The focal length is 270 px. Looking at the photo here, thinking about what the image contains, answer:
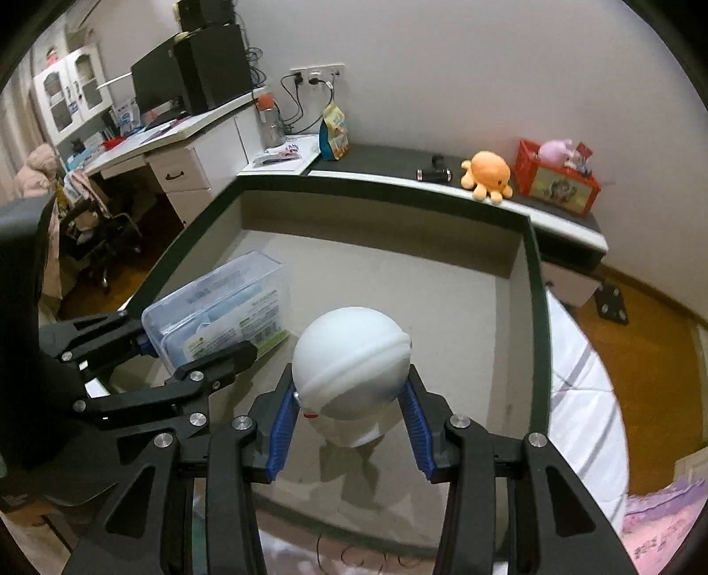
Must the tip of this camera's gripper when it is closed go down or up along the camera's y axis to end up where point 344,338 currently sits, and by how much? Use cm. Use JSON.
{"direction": "up", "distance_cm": 2.5}

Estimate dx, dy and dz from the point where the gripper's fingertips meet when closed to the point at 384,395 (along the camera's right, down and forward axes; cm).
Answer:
(1.1, -0.5, -4.2)

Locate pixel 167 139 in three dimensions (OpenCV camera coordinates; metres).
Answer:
(-0.613, -0.557, 0.649)

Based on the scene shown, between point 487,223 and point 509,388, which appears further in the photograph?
point 487,223

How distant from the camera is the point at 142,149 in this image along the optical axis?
27.52 inches

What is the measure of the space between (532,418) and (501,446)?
6.2 centimetres

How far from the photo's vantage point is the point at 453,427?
0.227 feet

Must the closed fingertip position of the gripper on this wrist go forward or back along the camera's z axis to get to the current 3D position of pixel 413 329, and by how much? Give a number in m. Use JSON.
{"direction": "forward", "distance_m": 0.057}

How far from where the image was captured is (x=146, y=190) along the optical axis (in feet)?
5.264

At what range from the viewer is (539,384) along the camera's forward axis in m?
0.108

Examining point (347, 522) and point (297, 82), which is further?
point (297, 82)

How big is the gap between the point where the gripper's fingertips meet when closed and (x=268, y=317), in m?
0.065

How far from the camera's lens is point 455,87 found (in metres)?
0.711

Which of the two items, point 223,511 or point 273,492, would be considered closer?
point 223,511

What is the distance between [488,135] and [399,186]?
0.985 m

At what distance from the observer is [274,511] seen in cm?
12.3

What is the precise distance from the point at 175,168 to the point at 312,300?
3.124 ft

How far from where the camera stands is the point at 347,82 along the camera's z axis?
2.705ft

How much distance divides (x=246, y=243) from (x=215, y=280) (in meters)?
0.125

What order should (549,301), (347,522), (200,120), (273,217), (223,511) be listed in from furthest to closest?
(200,120) → (273,217) → (549,301) → (347,522) → (223,511)

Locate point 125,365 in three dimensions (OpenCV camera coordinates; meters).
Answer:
(-0.178, 0.050, 0.160)

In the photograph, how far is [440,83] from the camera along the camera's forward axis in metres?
0.721

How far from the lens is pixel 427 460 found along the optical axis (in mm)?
63

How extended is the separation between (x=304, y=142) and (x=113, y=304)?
1.389m

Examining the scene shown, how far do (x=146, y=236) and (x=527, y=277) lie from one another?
2088 millimetres

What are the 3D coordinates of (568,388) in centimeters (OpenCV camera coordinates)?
(16.1, 6.2, 14.3)

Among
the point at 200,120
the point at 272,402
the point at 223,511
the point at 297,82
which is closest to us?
the point at 223,511
